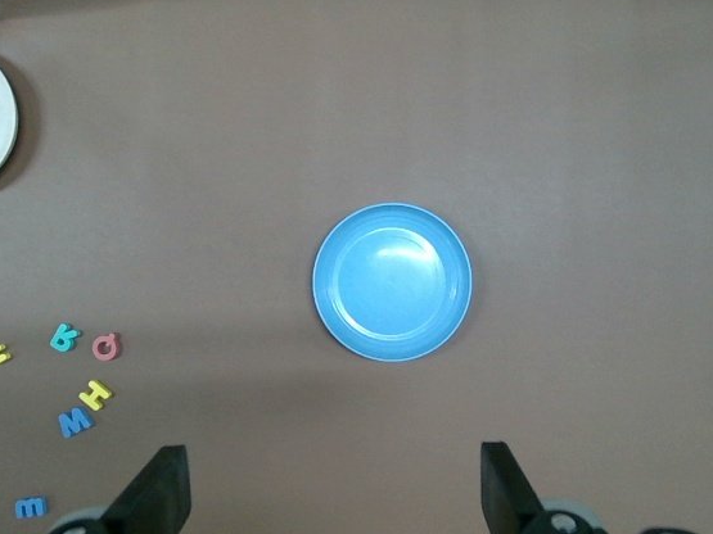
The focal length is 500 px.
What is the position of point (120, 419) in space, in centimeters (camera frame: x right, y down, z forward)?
(-31.4, 20.2, 66.4)

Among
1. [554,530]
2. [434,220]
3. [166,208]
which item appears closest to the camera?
[554,530]

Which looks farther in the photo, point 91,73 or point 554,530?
point 91,73

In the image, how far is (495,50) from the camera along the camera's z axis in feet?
2.076

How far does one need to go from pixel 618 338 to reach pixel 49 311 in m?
0.748

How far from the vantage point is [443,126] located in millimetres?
637

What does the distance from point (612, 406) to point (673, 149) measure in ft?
1.110

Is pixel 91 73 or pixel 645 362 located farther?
pixel 91 73

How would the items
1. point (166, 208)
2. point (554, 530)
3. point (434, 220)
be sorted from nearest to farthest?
point (554, 530) → point (434, 220) → point (166, 208)

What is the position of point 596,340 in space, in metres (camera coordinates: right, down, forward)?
(0.308, 0.095, 0.627)

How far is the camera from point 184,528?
0.659 metres

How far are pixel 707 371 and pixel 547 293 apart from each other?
0.745 feet

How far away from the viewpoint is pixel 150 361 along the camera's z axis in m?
0.661

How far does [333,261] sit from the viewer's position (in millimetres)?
635

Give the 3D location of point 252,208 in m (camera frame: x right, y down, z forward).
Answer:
(-0.135, -0.076, 0.652)

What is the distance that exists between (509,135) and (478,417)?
14.40 inches

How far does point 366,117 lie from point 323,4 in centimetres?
15.9

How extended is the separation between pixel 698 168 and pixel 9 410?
95.8 cm

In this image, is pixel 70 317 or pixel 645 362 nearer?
pixel 645 362

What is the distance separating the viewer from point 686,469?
0.620 m

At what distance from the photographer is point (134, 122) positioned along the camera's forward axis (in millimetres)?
661

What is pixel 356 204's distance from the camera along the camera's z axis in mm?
644

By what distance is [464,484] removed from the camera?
0.637m
